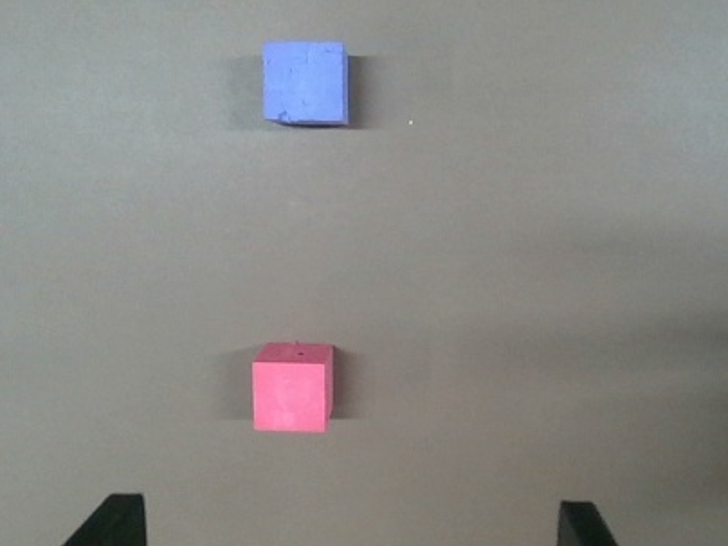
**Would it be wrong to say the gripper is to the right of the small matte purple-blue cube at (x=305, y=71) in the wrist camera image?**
no

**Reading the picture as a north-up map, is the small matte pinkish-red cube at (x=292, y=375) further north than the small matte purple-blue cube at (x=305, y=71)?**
no

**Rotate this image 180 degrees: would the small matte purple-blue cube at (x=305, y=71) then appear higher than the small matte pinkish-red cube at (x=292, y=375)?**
no

